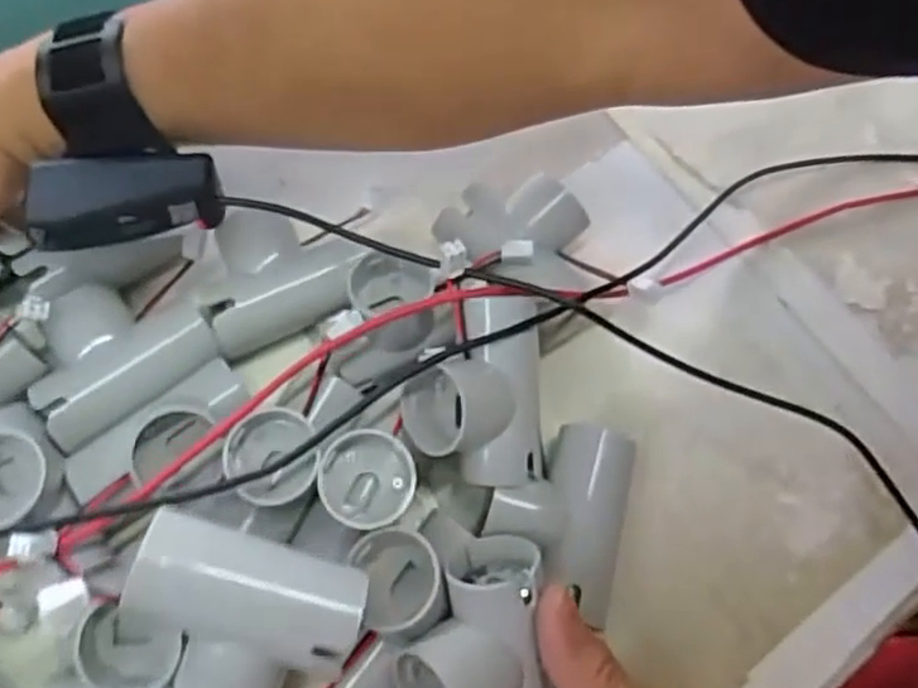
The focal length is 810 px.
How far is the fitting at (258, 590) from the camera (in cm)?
27.7
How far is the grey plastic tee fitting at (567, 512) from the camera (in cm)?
33.1
